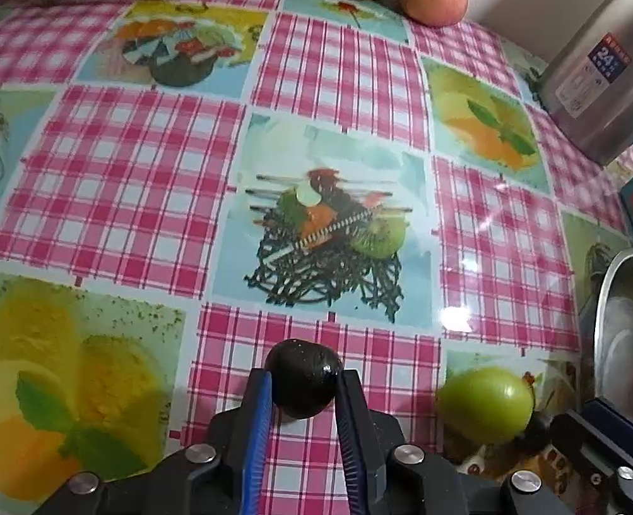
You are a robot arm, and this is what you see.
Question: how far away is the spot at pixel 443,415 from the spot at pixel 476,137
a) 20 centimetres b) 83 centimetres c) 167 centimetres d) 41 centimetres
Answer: a)

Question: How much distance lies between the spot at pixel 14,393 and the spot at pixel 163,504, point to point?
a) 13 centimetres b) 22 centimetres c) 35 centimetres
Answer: a)

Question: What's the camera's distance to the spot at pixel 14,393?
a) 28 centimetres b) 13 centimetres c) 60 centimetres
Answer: b)

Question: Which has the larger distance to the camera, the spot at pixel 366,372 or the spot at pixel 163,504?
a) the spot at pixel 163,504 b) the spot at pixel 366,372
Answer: b)

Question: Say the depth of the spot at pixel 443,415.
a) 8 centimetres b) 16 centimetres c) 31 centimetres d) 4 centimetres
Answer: b)

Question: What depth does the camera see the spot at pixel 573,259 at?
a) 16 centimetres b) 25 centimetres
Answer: b)

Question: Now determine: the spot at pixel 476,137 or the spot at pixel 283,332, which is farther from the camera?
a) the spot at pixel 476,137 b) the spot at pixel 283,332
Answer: a)

